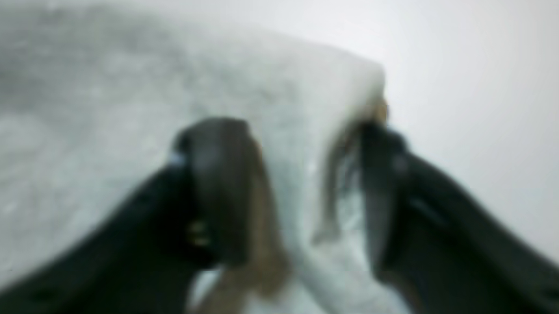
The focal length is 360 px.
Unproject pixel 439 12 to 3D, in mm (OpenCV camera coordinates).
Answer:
(49, -44, 107)

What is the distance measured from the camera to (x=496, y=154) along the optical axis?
95mm

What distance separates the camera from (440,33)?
0.106m

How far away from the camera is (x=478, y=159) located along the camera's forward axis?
0.317 feet

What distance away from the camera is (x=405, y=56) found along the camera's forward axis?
108 millimetres

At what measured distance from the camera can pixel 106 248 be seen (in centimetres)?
6.7

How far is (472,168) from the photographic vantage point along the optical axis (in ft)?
0.318

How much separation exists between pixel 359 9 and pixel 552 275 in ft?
0.303

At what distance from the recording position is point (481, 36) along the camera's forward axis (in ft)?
0.334

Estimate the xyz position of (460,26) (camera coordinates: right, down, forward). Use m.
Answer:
(0.054, -0.039, 0.104)

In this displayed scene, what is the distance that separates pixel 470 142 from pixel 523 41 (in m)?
0.033

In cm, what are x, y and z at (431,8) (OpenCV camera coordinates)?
(4.7, -4.6, 10.8)

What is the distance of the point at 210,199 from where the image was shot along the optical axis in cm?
8.9

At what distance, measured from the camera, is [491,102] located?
98 millimetres
